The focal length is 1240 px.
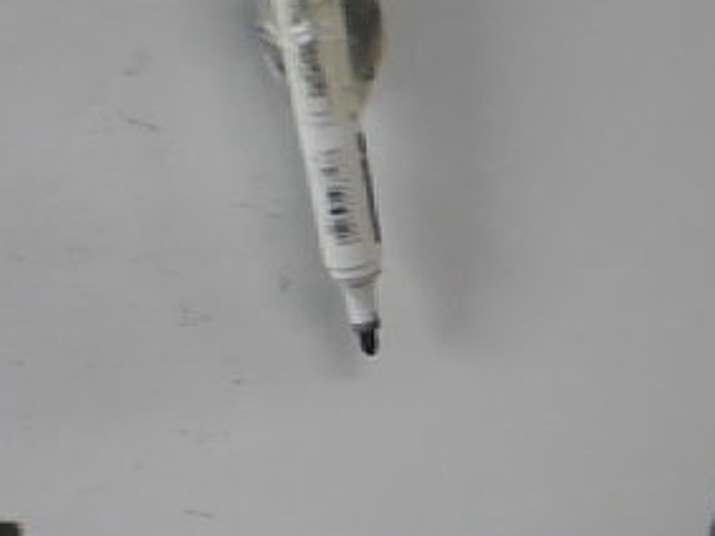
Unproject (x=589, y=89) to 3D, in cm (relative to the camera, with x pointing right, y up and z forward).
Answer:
(5.9, 4.5, 31.5)

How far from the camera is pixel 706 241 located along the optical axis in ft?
1.07

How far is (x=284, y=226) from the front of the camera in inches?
12.61

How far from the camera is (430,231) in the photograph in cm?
32.2

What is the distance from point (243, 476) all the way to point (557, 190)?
11.5 cm

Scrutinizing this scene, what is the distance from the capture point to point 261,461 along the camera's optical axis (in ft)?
1.11

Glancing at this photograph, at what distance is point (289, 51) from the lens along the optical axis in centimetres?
28.5

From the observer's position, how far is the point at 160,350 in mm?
328

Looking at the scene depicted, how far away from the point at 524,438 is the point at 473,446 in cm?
1.4

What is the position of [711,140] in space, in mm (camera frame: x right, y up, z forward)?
(91, 33, 320)

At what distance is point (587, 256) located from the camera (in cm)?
32.7

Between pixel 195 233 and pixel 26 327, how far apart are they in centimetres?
5.1

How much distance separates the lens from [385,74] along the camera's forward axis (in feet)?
1.02

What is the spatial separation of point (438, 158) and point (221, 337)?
2.92 inches

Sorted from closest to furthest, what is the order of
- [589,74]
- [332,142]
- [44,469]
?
[332,142]
[589,74]
[44,469]

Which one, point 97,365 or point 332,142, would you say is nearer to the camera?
point 332,142

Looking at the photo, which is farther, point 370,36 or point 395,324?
point 395,324

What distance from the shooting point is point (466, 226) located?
0.32 meters

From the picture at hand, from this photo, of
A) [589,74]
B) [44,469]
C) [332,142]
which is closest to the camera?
[332,142]

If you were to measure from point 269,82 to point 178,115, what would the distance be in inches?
0.95

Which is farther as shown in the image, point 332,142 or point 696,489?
point 696,489

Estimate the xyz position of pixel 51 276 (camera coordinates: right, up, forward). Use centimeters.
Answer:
(-7.8, -0.2, 32.0)

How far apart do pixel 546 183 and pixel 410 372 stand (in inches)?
2.45
